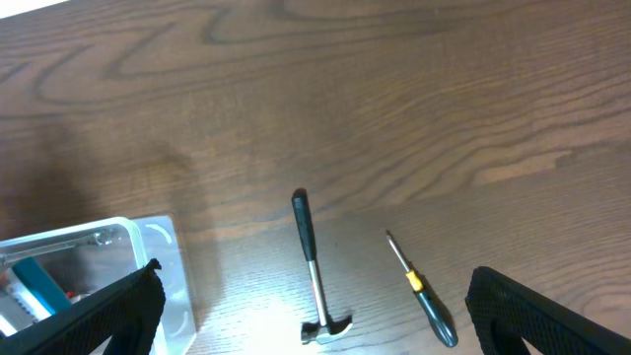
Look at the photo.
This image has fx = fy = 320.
Is the metal rod at (320, 304) still farther away than 40 cm along the line the tool tip is pointing? No
Quick check: fingertips to the screwdriver at (444, 329), along the approach axis, how far (centimetres)? Leave out the unit. 19.4
Relative to the gripper's current aim, how far over and up or down is the hammer at (322, 331) (centimetres)? right: 1.1, down: 26.4
What direction, left or right, puts the gripper in line with the screwdriver at (444, 329)? right
